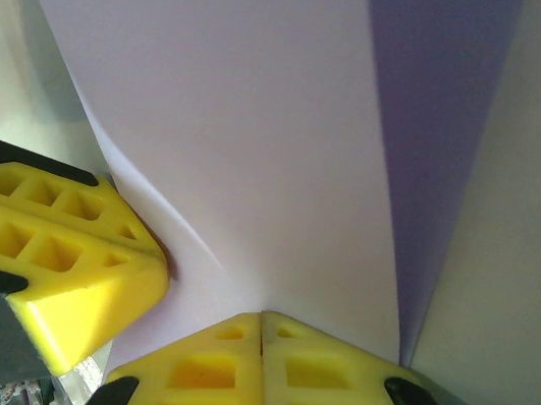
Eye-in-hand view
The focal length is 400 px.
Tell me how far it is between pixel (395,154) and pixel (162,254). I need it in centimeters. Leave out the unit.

8.0

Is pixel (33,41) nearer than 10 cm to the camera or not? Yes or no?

No.

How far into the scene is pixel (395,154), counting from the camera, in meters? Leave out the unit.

0.062

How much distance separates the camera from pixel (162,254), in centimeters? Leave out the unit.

11.9

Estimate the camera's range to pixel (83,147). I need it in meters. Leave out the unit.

0.159

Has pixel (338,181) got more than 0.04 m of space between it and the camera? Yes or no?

Yes.

